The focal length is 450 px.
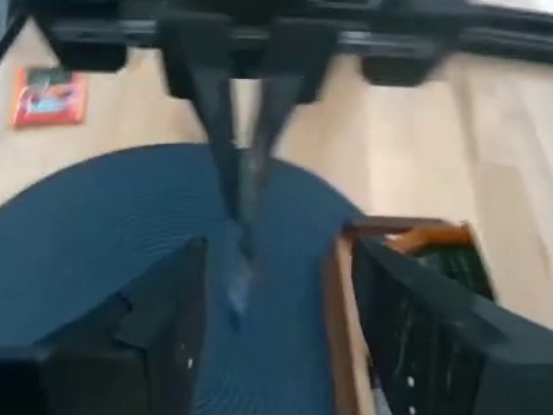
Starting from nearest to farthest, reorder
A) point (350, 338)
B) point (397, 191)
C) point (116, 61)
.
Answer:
point (116, 61) < point (350, 338) < point (397, 191)

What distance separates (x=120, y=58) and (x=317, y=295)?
0.700 ft

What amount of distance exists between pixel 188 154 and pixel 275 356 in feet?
0.605

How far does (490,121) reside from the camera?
0.470 meters

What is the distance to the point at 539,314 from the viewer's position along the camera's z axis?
358 millimetres

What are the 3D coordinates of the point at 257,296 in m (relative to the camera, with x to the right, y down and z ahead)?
(-0.014, 0.065, 0.329)

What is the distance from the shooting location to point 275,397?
0.293 m

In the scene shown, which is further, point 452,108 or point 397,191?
point 452,108

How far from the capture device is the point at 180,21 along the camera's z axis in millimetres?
173

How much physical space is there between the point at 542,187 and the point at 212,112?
1.215 feet

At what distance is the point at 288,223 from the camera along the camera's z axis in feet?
1.201

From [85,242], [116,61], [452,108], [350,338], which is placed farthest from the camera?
[452,108]

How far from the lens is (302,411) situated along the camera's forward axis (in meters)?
0.291

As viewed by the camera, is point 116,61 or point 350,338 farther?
point 350,338

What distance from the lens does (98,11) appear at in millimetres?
185

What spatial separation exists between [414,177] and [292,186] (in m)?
0.114

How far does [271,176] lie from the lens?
1.273ft

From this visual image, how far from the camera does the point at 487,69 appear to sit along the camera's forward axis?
0.515 meters

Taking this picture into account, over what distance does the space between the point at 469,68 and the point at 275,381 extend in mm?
405

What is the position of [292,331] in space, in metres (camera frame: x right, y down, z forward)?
(0.010, 0.086, 0.319)

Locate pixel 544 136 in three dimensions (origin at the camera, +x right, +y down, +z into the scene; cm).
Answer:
(26.7, -7.2, 46.9)

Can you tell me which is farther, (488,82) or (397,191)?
(488,82)

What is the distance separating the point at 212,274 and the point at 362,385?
130mm
